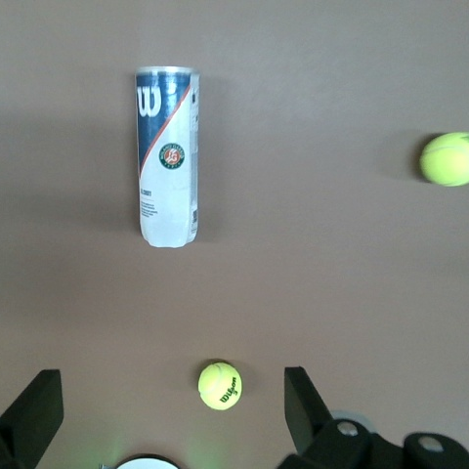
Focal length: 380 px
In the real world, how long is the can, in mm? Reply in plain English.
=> close to 207 mm
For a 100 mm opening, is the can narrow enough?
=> Yes
